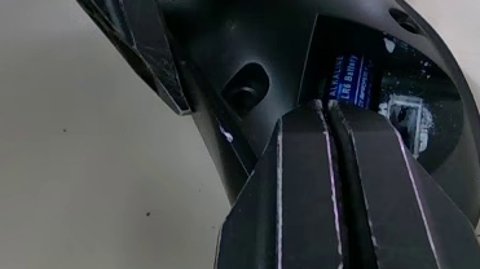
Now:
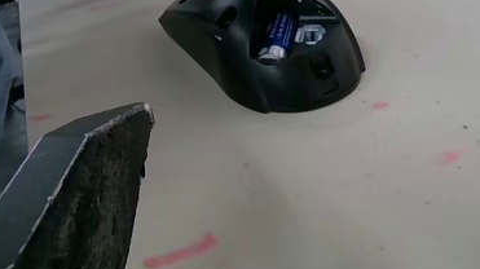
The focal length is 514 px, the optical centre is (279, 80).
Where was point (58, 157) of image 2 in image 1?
on the gripper
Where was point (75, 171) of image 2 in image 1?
on the gripper
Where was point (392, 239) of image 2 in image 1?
out of view
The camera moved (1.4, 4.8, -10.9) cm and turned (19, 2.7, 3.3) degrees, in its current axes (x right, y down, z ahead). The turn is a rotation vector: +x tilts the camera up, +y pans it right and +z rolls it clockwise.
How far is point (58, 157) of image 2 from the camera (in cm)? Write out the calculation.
Match in image 1: it moves with the camera, so can't triangulate
Estimated depth: about 6.9 cm
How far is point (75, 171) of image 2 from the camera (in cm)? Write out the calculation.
Match in image 1: it moves with the camera, so can't triangulate
Estimated depth: about 6.7 cm
